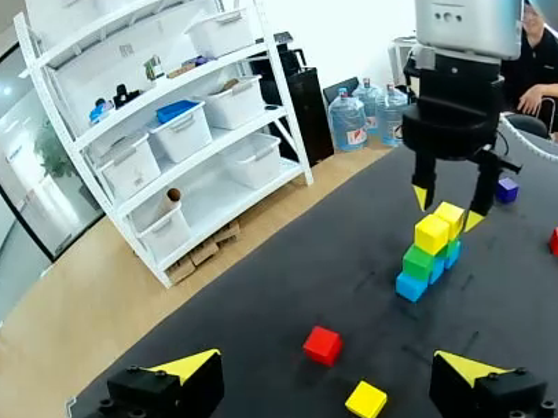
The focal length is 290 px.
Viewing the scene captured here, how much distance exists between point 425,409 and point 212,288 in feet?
1.143

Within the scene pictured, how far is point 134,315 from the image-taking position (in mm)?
1479

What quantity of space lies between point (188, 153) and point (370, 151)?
4.298 feet

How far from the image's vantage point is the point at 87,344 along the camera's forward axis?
4.584 ft

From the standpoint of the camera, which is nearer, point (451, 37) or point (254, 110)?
point (451, 37)

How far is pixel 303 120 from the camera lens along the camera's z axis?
1.885 m

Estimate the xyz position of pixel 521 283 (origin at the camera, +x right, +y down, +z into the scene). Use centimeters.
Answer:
(31.5, 8.9, 27.1)

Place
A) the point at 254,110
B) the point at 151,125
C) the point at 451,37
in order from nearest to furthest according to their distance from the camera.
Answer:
the point at 451,37 < the point at 151,125 < the point at 254,110

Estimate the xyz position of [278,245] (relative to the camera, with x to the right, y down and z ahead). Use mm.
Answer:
(-1, 59, 473)

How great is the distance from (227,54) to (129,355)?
53.60 inches

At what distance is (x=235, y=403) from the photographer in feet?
0.928

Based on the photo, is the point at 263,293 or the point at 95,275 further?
the point at 95,275

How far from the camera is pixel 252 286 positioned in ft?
1.380

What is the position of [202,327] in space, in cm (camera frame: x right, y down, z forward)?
(-11.6, 16.7, 38.6)

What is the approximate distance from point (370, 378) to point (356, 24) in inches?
103.98

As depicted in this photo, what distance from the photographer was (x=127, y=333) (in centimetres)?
138.2

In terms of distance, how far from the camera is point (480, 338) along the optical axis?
245 mm

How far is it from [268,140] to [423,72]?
156.2cm

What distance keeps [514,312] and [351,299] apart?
218mm

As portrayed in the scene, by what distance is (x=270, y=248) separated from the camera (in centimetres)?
47.4

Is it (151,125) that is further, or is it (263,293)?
(151,125)

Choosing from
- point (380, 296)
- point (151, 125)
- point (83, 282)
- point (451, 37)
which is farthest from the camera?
point (83, 282)

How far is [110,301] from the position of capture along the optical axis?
163.3 cm
